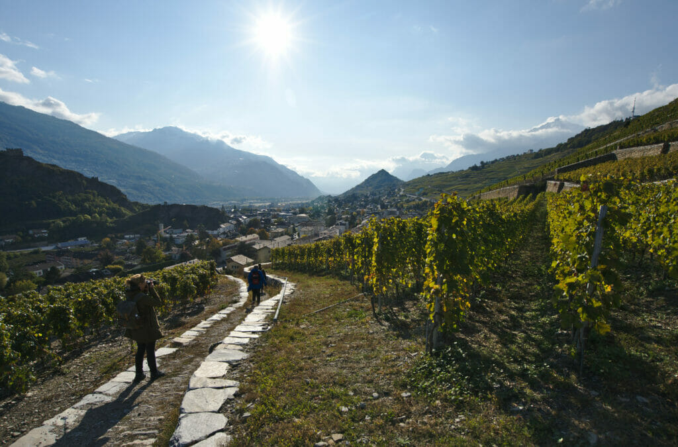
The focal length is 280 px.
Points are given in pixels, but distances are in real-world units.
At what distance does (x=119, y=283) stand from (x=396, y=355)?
14.3 meters

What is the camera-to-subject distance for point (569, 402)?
15.0ft

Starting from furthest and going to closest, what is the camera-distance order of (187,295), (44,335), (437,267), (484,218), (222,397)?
(187,295) > (484,218) > (44,335) > (437,267) > (222,397)

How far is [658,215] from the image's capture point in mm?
8633

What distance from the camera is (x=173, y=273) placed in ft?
56.3

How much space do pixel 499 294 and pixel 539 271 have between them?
3740 millimetres

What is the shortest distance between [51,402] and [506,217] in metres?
17.8

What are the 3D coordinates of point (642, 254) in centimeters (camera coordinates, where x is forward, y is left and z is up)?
(1088, -1191, -122)

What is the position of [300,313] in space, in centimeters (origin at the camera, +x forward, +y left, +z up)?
(1223, 171, -397)

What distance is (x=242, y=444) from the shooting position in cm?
438

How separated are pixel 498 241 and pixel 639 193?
287 inches

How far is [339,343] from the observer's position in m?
8.61

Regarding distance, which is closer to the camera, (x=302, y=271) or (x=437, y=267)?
(x=437, y=267)

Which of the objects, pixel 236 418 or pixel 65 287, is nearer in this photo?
pixel 236 418

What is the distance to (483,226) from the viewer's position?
11.9 metres

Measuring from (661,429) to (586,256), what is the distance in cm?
268

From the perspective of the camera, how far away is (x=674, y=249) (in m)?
6.31

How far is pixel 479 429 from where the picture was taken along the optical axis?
4.26 m

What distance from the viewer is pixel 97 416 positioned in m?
5.18

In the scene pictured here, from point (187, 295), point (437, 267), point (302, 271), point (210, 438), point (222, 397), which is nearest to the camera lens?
point (210, 438)

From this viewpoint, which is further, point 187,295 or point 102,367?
point 187,295

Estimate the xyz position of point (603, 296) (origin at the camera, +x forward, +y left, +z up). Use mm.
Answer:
(4895, -4671, -1286)

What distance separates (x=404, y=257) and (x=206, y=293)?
1461 centimetres
